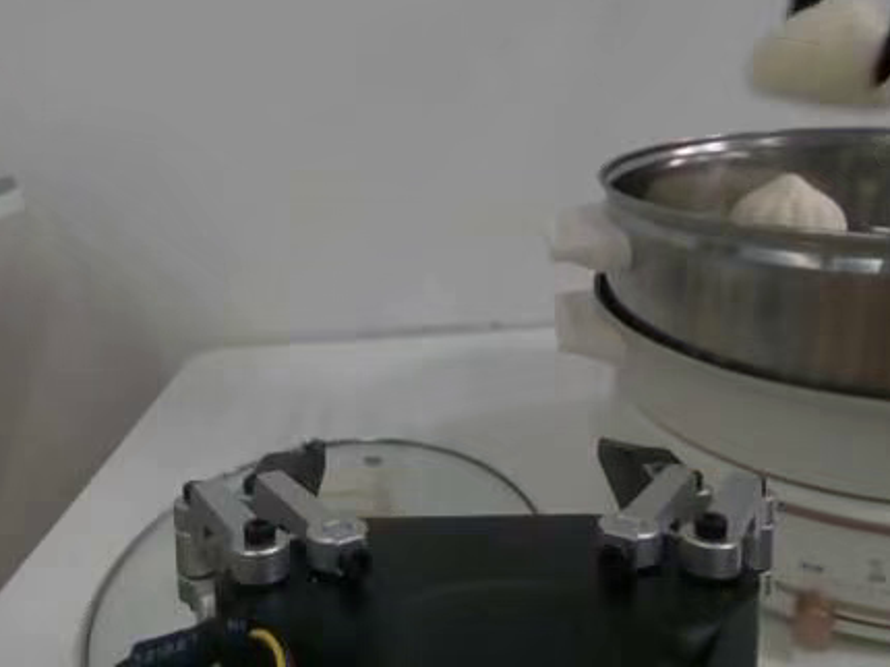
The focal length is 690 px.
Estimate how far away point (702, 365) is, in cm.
33.6
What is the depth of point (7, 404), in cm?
83.1
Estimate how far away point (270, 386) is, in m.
0.696
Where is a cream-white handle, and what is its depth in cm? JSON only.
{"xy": [584, 241], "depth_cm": 38.8}
